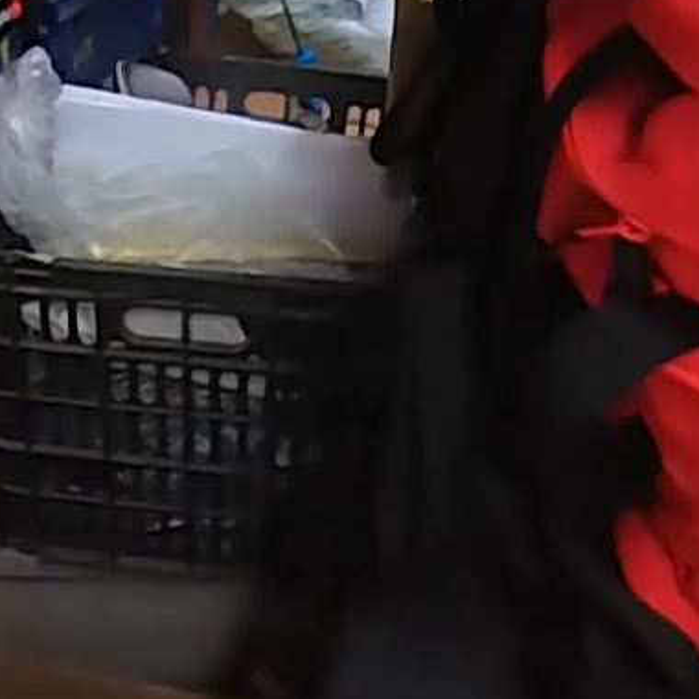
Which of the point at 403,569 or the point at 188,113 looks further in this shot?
the point at 188,113

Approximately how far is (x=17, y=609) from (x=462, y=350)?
2.192 ft

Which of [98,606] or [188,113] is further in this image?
[98,606]

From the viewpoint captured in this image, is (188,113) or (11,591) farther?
(11,591)

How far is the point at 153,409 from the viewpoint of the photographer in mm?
808

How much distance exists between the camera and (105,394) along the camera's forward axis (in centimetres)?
82.2

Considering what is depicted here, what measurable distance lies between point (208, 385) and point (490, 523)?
41.5 centimetres

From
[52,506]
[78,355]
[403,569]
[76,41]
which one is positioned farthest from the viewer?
[76,41]

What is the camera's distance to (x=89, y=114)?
80.6 centimetres

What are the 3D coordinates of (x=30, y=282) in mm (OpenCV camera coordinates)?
(-221, -46, 754)

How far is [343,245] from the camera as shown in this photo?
0.799 m

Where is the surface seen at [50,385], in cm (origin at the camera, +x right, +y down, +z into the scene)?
(-22.6, 2.7, 82.6)

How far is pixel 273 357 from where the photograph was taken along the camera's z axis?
0.777m

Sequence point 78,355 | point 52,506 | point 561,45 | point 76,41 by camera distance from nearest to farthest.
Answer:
point 561,45 → point 78,355 → point 52,506 → point 76,41

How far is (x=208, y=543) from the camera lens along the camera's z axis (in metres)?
0.889

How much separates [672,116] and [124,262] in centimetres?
53.4

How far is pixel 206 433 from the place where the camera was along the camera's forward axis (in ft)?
2.677

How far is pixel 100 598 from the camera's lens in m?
0.945

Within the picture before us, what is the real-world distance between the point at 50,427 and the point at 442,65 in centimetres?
46.4

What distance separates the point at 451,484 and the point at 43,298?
43.6 centimetres

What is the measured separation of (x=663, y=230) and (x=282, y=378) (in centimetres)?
49.9

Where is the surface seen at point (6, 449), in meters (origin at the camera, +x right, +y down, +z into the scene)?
(-0.264, 0.077, 0.840)

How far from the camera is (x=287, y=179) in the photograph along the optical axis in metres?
0.802
